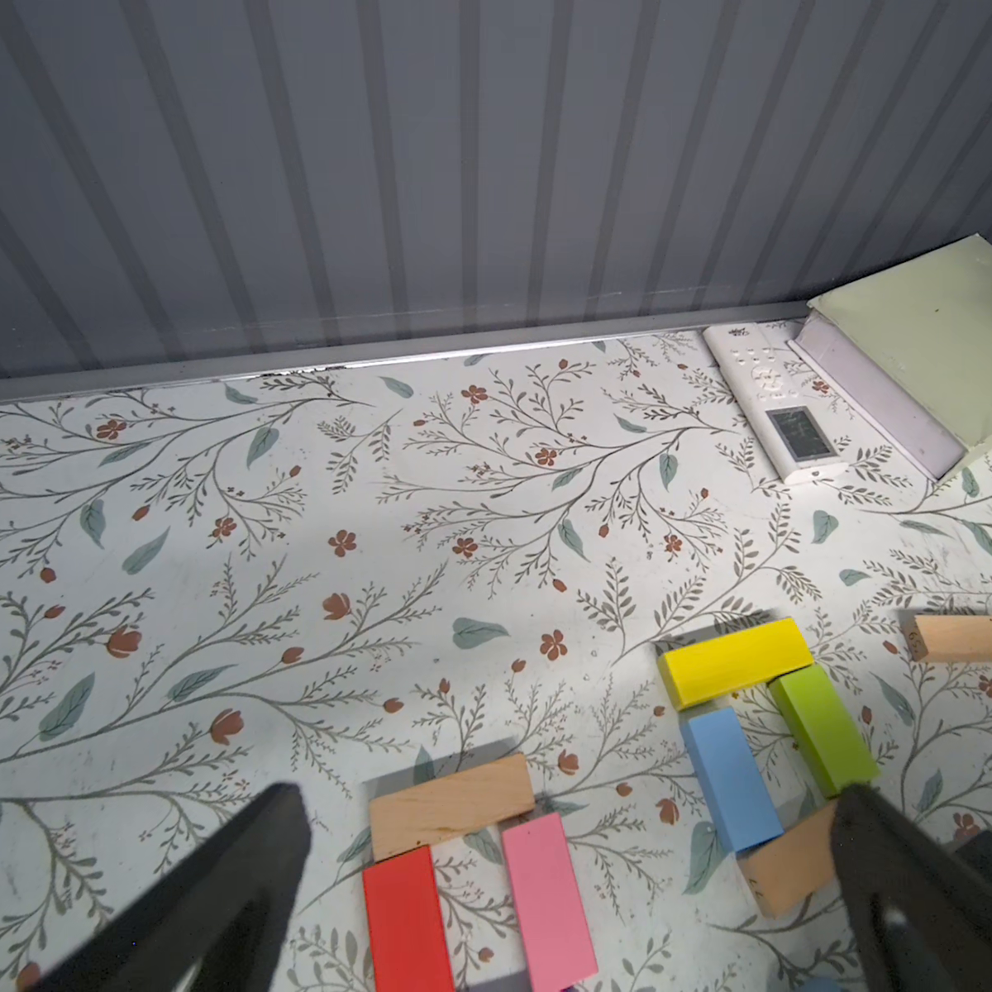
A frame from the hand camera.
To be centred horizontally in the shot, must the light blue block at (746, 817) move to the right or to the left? left
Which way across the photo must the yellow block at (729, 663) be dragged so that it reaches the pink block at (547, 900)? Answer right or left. left
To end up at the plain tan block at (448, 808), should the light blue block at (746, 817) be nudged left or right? left
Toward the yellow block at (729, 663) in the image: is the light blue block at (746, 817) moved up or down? up
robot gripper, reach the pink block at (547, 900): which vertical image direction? down
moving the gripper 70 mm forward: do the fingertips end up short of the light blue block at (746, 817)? Yes
